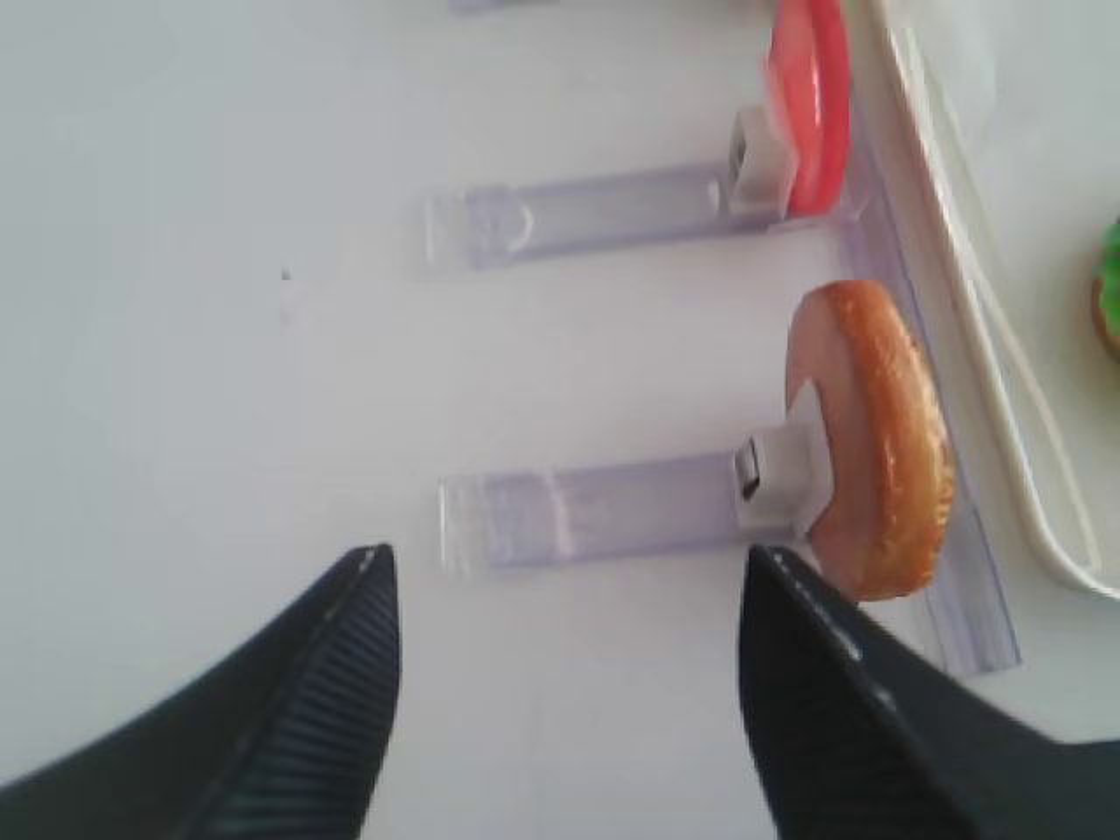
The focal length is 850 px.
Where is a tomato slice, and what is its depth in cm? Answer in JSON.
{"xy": [811, 62], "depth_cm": 29.0}
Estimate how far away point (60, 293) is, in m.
0.36
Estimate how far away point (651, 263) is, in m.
0.35
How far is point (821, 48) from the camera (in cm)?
28.5
